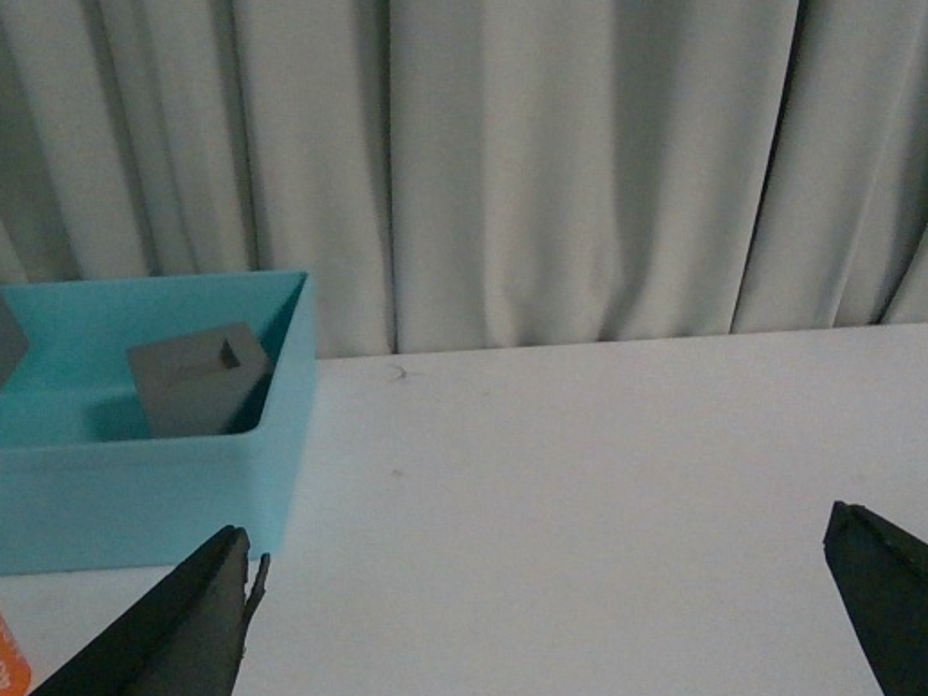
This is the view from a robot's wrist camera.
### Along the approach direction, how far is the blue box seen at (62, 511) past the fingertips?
9.7 inches.

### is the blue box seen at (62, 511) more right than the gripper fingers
No.

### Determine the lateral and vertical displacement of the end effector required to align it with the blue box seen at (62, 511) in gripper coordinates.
Left 9.4 inches; down 8.4 inches.

